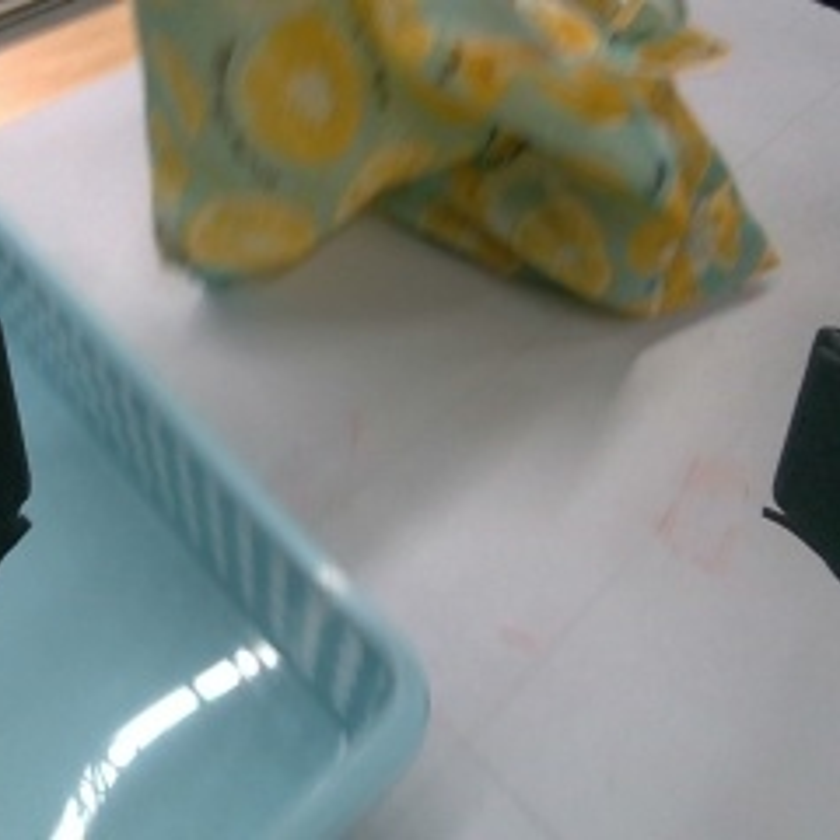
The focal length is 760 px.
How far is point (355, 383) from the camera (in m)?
0.330
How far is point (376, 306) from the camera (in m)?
0.356
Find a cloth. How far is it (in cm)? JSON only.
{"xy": [453, 145], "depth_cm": 31.7}
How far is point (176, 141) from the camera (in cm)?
30.4
